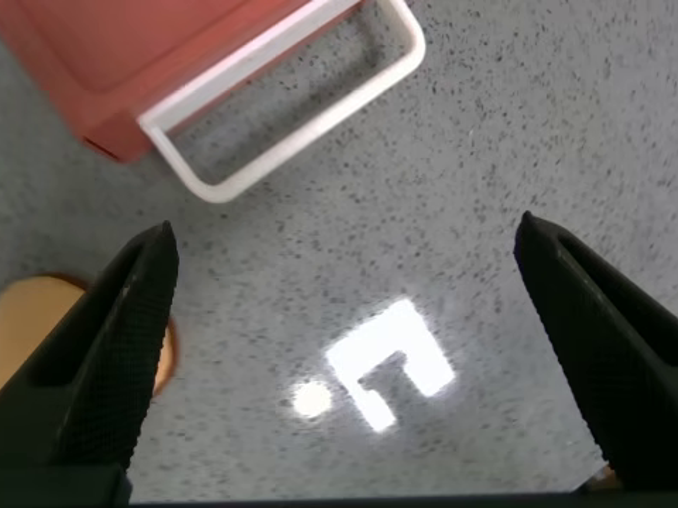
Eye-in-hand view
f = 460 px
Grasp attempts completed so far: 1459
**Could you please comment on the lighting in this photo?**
Bright light is reflecting off the shiny surface, leaving overexposed white patches near the lower middle.

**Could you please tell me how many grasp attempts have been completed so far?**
So far, 1459 grasp attempts have been completed.

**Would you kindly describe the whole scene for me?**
The view looks down on a speckled grey surface, with dark gripper fingers at the left and right edges. A reddish object with a white looped bar is at the top left, and a round tan item is partly hidden behind the left finger.

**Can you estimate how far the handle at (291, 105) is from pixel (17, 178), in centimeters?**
Best guess: 16.1 cm.

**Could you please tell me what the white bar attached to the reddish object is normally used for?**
Holding or pulling the object

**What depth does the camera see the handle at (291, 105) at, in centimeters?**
It's 27.3 cm away.

